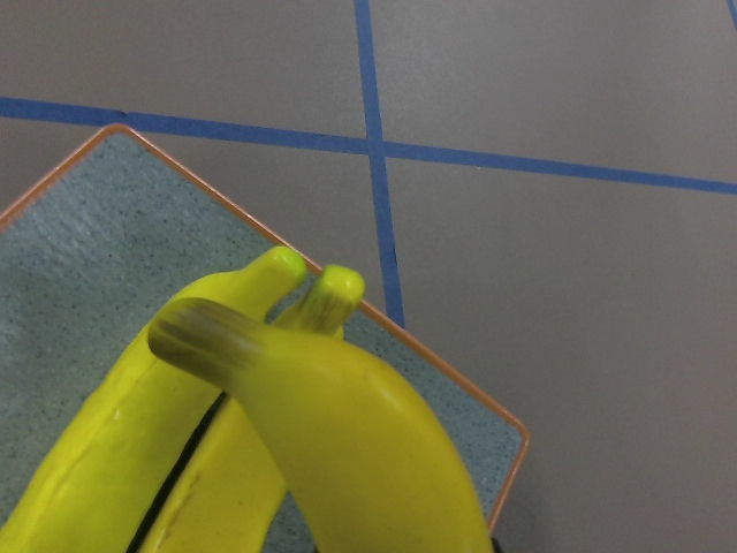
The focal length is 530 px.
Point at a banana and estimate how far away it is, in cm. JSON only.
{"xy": [377, 477], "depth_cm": 11.1}
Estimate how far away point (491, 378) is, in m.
0.30
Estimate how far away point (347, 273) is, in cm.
15.7
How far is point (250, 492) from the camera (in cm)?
17.7
